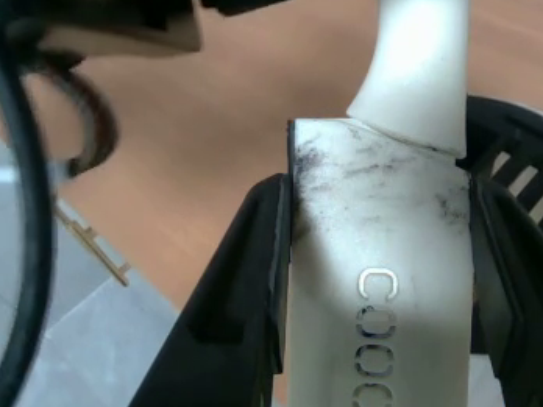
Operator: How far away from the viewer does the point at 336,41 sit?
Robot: 0.658 metres
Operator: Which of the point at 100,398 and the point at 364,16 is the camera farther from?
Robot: The point at 100,398
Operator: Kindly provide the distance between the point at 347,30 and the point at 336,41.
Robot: 0.027 metres
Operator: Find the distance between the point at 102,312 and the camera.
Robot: 1.455 metres
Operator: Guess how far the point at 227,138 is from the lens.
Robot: 0.580 metres
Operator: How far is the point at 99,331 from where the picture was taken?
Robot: 1.429 metres
